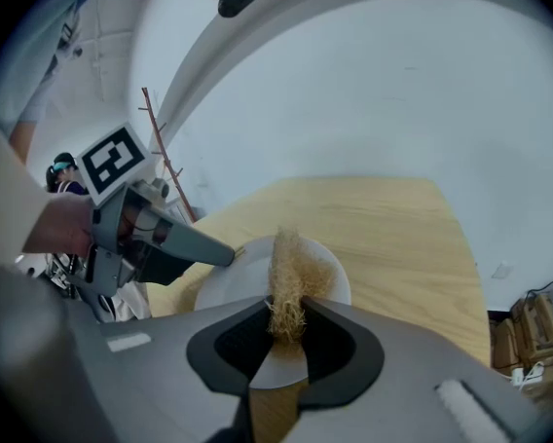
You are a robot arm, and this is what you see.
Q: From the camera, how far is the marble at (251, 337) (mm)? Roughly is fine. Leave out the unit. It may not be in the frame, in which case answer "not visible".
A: not visible
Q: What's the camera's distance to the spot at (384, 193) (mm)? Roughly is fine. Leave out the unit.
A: 281
